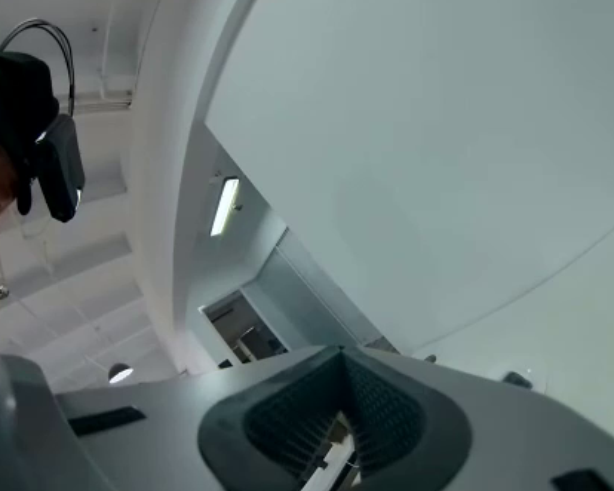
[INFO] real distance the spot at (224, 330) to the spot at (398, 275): 556 cm.
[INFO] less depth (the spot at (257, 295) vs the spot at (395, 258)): The spot at (395, 258).
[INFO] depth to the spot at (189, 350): 493 cm.
